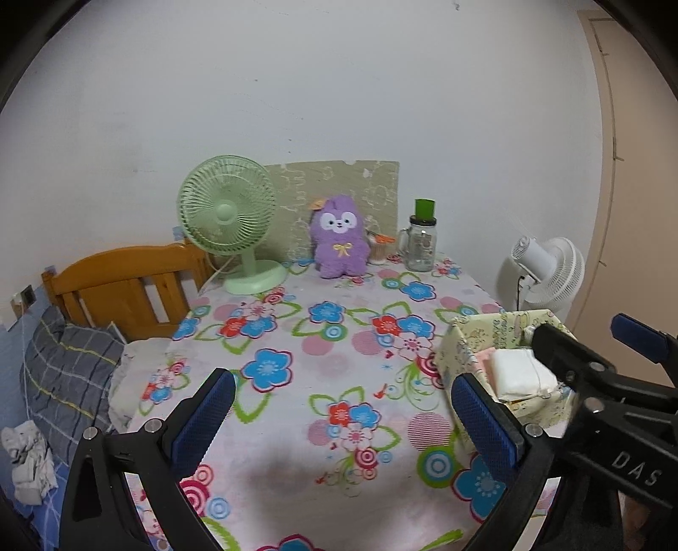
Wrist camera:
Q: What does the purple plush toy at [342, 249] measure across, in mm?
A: 128
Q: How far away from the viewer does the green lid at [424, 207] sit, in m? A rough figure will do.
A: 0.60
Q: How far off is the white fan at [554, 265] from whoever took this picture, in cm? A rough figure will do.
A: 66
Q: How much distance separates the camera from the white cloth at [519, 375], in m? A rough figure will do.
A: 0.25
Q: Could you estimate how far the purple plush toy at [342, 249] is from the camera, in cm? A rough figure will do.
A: 63
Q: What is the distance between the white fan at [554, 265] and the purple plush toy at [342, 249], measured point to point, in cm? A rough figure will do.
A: 72
